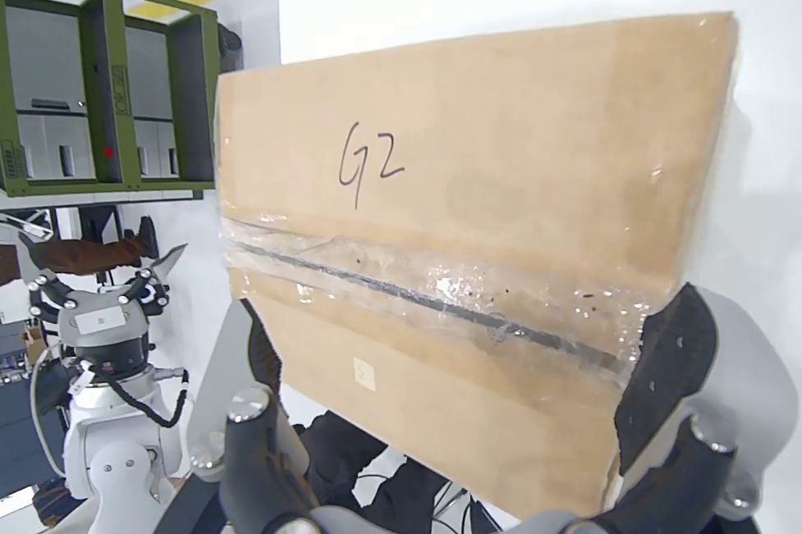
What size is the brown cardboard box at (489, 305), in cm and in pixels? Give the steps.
Actual span: about 24.1 cm
Endpoints: (473, 38), (502, 507)
Span in pixels = sqrt((502 - 473)^2 + (507 - 38)^2) = 470 px
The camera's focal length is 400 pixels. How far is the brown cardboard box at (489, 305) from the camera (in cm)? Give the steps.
Depth = focal length * actual span / span in pixels = 400 * 24.1 / 470 = 20.5 cm
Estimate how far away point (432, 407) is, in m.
0.236
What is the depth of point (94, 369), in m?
0.369
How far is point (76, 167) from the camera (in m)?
1.432
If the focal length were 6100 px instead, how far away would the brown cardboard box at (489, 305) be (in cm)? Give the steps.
Depth = focal length * actual span / span in pixels = 6100 * 24.1 / 470 = 312.8 cm
